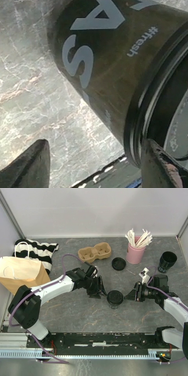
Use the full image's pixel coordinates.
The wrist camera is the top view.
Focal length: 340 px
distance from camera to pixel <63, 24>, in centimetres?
Roughly 20.9 cm

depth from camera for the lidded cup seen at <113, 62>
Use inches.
Roughly 6.5 in

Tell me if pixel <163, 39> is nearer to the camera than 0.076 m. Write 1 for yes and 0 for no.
0

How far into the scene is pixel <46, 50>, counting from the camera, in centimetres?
Roughly 22.4 cm

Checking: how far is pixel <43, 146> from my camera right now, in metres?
Roughly 0.132 m

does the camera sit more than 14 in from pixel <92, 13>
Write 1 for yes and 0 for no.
0

